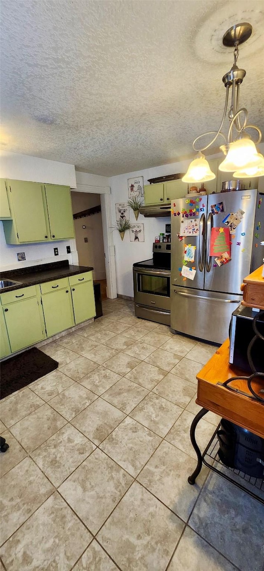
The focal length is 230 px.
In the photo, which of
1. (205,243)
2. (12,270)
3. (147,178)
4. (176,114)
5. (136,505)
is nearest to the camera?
(136,505)

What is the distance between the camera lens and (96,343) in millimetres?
3092

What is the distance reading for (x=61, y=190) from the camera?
10.8ft

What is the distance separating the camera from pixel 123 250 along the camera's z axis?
4652 mm

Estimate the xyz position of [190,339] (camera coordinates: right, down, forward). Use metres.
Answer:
(0.80, 0.73, 3.08)

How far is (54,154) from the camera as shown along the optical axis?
299 centimetres

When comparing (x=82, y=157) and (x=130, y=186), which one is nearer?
(x=82, y=157)

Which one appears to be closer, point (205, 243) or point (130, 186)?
point (205, 243)

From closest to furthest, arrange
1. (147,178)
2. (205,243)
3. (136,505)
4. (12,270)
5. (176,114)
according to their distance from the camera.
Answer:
(136,505) → (176,114) → (205,243) → (12,270) → (147,178)

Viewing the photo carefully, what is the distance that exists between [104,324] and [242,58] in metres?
3.25

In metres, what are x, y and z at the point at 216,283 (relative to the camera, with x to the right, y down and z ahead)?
(0.98, -0.02, 2.63)

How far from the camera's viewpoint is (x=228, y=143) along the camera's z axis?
1265 millimetres

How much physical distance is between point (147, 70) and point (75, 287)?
2547 millimetres

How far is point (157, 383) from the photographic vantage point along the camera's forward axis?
225cm

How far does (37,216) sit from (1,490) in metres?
2.78

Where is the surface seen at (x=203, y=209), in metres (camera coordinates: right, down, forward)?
(0.80, -0.85, 2.55)

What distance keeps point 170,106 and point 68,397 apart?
8.97 feet

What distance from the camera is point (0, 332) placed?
2.58 meters

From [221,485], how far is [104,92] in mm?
2746

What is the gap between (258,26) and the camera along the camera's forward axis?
1.12 m

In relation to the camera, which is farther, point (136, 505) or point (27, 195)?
point (27, 195)

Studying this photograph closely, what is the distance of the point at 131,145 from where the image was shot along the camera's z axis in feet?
9.00

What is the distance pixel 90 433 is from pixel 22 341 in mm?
1548
